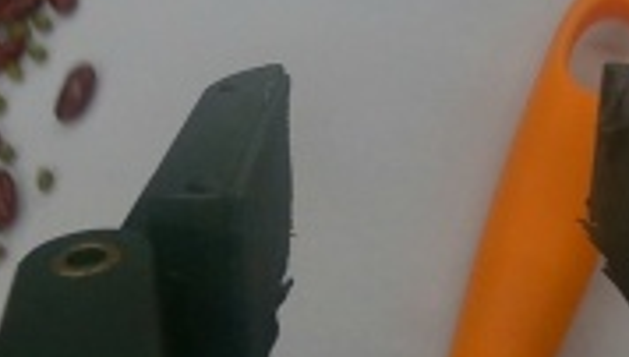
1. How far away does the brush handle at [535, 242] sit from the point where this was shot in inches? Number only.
6.0
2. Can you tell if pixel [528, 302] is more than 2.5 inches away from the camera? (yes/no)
Yes
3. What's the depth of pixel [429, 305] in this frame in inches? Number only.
6.6
